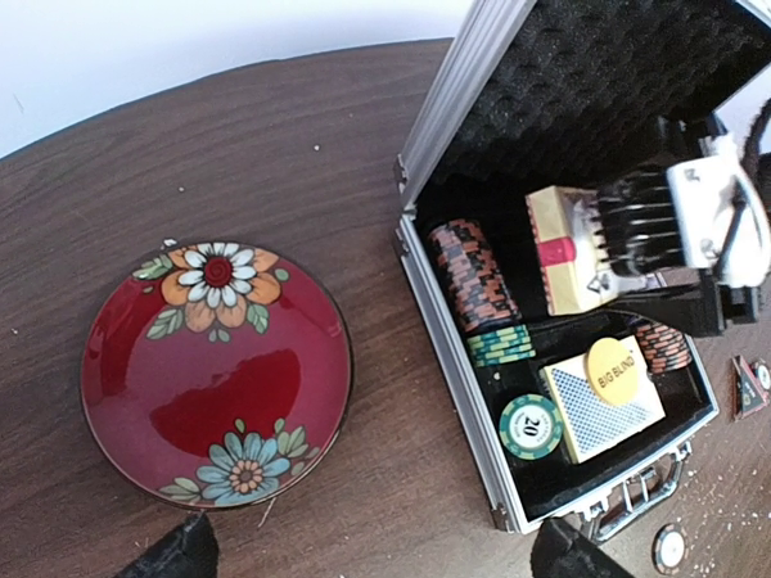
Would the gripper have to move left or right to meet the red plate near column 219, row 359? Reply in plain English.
For alignment with the red plate, the direction of travel is left.
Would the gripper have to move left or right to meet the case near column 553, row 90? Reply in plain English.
For alignment with the case, the direction of travel is right.
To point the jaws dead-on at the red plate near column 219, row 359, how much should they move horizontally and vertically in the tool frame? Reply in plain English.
In the gripper's own frame, pointing the fingers straight at the red plate near column 219, row 359 calls for a shift of 3.6 in left and 1.2 in down.
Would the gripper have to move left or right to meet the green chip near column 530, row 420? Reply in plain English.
For alignment with the green chip near column 530, row 420, the direction of travel is right.
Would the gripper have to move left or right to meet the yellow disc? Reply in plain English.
For alignment with the yellow disc, the direction of travel is right.
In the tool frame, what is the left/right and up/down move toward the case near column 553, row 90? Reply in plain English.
In gripper coordinates, pointing the fingers straight at the case near column 553, row 90 calls for a shift of 3.8 in right and 4.7 in up.
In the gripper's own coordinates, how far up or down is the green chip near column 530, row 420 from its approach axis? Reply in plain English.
The up/down move of the end effector in its own frame that lines it up with the green chip near column 530, row 420 is 2.7 in down.
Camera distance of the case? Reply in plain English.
From the viewpoint of this photo, the case is 7.9 in away.
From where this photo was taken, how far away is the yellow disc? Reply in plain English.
The distance between the lens and the yellow disc is 10.1 in.
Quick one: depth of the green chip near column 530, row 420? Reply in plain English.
The distance between the lens and the green chip near column 530, row 420 is 9.7 in.
